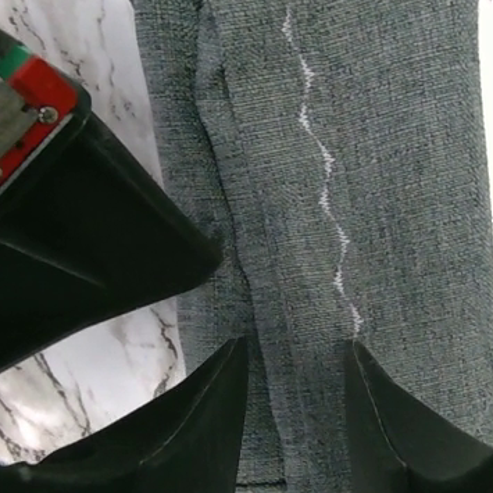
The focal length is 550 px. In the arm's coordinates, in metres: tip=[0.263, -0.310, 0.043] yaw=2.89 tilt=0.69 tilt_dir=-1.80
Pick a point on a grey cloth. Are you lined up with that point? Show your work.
Grey cloth: at (311, 70)
Going straight down, the gripper lands at: (295, 345)
Offset right in the image ≈ 0.005 m
Offset up in the image ≈ 0.074 m
Image right, in the arm's axes = (cos(yaw), sin(yaw)) = (cos(2.89), sin(2.89)) = (-0.969, 0.249)
Image up, in the arm's axes = (-sin(yaw), cos(yaw)) = (-0.249, -0.969)
Move = offset right * image right + offset up * image up = 0.005 * (-0.969, 0.249) + 0.074 * (-0.249, -0.969) = (-0.023, -0.070) m
Goal = tip + move = (0.263, -0.310) + (-0.023, -0.070) = (0.240, -0.380) m
Length of the move = sqrt((-0.023)^2 + (-0.070)^2) = 0.074 m
Lined up (within 0.02 m)? 0.074 >= 0.02, so no
